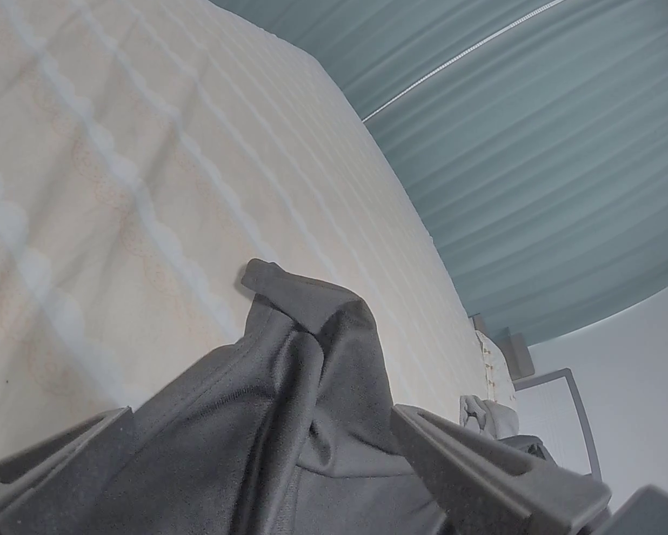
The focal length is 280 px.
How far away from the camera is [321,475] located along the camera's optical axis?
175mm

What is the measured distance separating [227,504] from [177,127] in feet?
0.854

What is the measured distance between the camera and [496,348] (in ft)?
4.390

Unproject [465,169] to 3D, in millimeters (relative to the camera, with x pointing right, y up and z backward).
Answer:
(675, 485, -1359)

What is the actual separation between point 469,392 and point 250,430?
809 mm

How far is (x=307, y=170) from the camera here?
0.367 metres

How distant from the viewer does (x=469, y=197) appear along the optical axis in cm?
141.3

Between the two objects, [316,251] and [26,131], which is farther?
[316,251]

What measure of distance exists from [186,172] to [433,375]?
1.662ft

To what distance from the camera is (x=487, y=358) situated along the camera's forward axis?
1.278 meters

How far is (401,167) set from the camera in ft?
4.696

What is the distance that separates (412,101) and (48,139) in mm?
1486

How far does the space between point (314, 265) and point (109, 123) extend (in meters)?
0.215

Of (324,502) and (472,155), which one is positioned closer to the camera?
(324,502)

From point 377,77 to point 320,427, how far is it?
4.929 feet

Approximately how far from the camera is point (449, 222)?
58.86 inches

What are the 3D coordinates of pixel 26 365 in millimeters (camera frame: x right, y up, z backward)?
(-117, -39, -63)

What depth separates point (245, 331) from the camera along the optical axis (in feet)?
0.555

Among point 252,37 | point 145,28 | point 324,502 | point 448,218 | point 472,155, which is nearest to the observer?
point 324,502

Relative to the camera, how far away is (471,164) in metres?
1.343

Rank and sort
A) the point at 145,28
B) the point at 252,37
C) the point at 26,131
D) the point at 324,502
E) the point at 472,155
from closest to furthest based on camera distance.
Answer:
the point at 26,131, the point at 324,502, the point at 145,28, the point at 252,37, the point at 472,155

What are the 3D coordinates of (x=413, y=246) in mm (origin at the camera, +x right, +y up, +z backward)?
(219, 58, -778)
